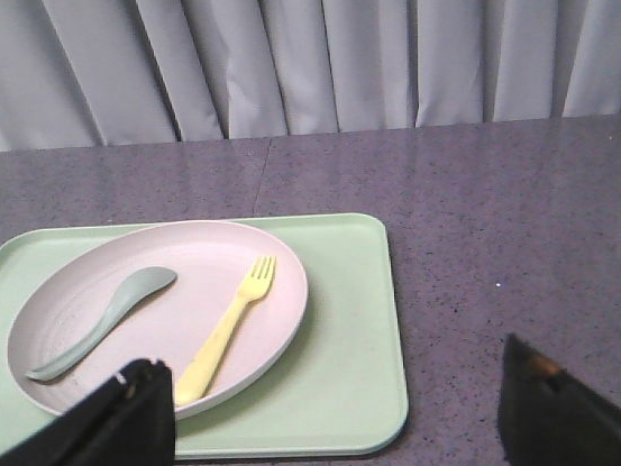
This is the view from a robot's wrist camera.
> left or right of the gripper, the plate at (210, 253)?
left
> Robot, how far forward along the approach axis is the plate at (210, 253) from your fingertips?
14.9 in
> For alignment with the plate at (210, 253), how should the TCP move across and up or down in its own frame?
4.3 in to the left, 4.7 in down
